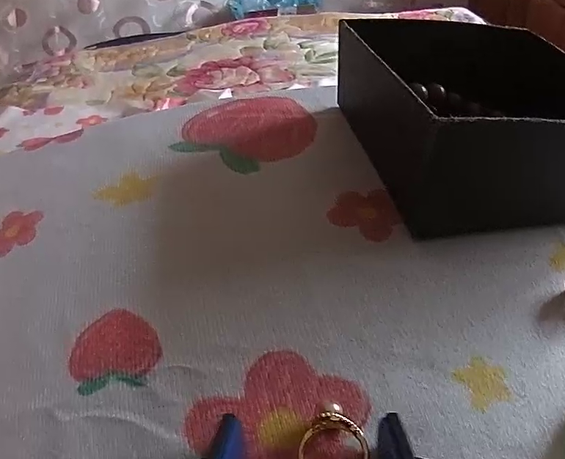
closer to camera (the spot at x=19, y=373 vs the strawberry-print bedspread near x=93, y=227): the spot at x=19, y=373
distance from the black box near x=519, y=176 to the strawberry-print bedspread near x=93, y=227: 19 cm
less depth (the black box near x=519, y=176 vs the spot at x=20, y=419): the spot at x=20, y=419
